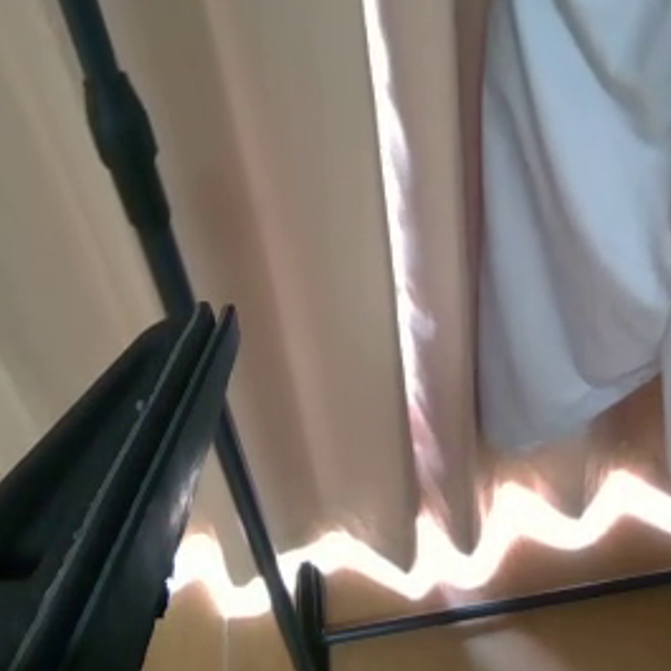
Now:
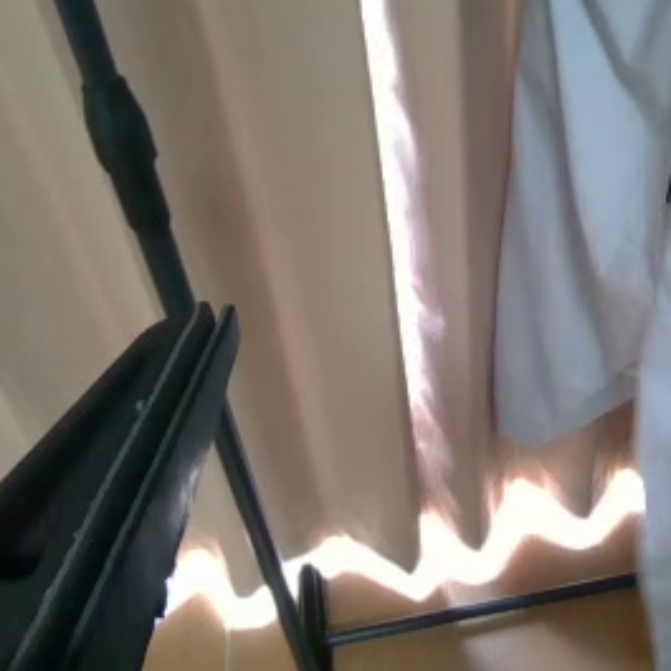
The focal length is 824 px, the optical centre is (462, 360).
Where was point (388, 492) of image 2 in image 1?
[386, 491]
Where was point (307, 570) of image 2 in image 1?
[305, 568]
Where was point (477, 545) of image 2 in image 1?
[469, 548]
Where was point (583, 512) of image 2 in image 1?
[575, 514]
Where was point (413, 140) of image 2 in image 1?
[405, 141]
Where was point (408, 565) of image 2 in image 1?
[405, 565]
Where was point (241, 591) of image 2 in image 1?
[239, 589]
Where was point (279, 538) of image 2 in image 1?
[277, 536]
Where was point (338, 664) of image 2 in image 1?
[334, 662]
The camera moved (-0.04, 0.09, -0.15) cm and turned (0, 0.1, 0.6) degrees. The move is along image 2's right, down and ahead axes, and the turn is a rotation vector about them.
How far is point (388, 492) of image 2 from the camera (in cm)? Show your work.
Same point in image 1: (386, 491)
Lens distortion: small
With the camera's turn undone = (386, 491) rotated by (0, -0.1, -0.6) degrees = (386, 492)
Parallax in x = 386 - 388 = -2 px, too small to triangulate
Depth by eye: about 99.3 cm
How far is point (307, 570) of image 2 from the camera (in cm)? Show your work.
Same point in image 1: (305, 568)
Lens distortion: small
With the camera's turn undone = (305, 568) rotated by (0, -0.1, -0.6) degrees = (306, 570)
Parallax in x = 306 - 307 = -1 px, too small to triangulate
Depth by eye: about 110.7 cm
